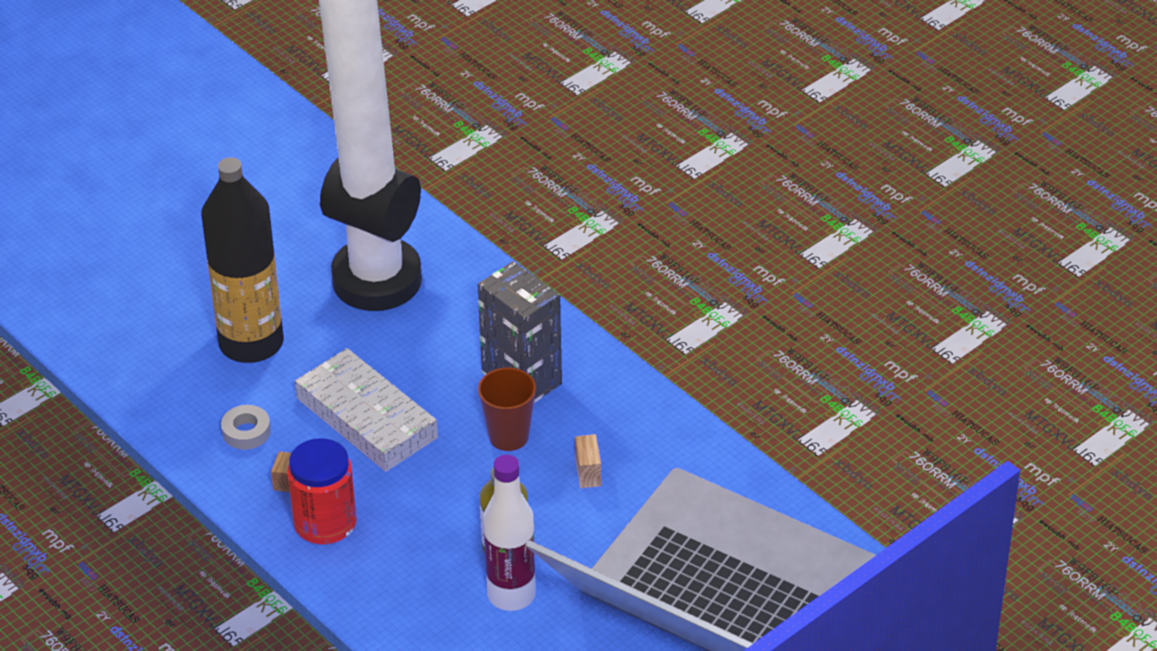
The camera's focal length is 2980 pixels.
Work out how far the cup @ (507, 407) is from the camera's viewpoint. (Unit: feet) 12.4
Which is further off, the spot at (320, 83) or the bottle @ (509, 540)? spot at (320, 83)
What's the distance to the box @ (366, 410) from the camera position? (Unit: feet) 12.6
